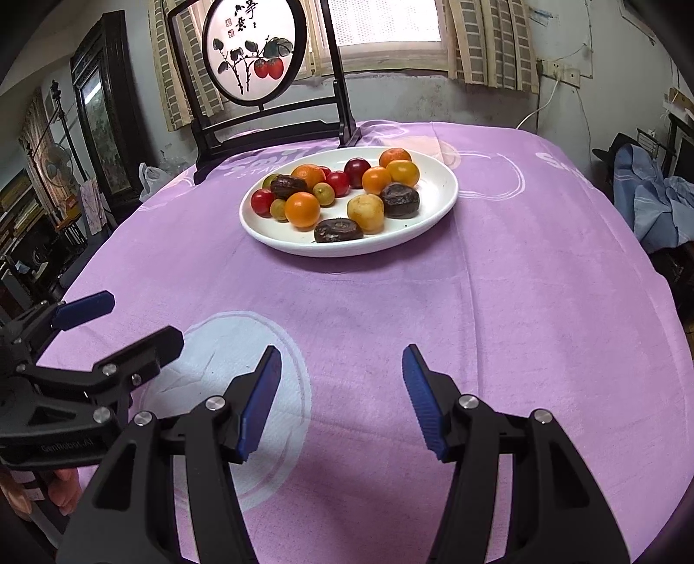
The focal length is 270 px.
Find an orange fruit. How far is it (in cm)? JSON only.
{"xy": [302, 208], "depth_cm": 26.3}
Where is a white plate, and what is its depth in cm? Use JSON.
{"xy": [437, 187], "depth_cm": 29.5}
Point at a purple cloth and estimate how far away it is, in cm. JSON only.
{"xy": [531, 296], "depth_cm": 17.5}
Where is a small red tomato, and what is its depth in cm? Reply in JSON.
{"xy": [261, 200], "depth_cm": 29.2}
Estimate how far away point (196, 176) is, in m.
0.50
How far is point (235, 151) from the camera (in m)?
0.52
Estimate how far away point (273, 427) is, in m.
0.15
